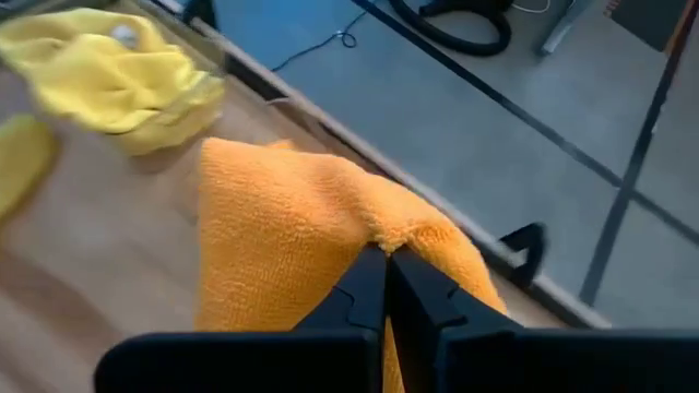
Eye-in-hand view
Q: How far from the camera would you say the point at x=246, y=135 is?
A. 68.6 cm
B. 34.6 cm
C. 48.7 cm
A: C
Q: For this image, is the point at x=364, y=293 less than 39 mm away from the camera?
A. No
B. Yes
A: A
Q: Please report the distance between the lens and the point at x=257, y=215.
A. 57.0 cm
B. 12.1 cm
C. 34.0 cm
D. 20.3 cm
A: B
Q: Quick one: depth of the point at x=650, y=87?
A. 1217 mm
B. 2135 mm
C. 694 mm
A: B
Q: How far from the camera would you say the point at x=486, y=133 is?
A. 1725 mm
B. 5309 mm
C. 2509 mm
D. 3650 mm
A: A
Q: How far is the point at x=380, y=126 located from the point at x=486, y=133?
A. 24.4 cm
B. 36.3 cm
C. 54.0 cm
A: C
